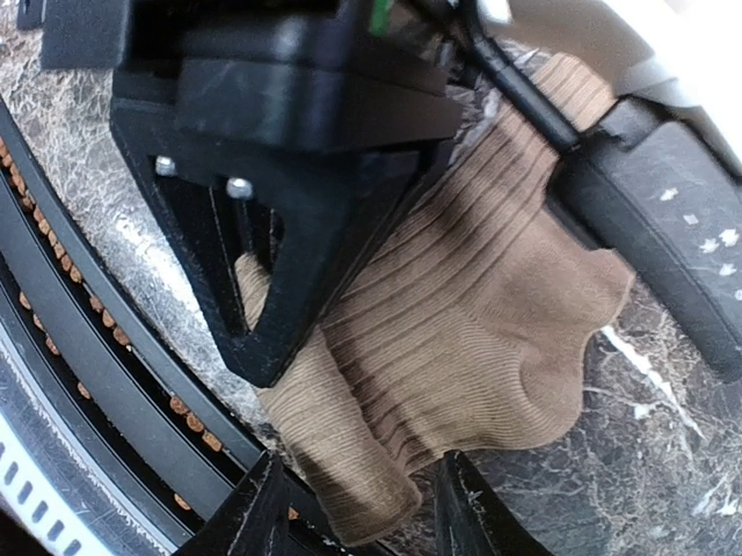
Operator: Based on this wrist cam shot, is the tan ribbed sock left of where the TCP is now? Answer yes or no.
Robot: No.
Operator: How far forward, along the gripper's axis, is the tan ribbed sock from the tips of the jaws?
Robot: About 38 millimetres.
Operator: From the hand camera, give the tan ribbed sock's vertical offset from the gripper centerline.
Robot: Up by 15 millimetres.
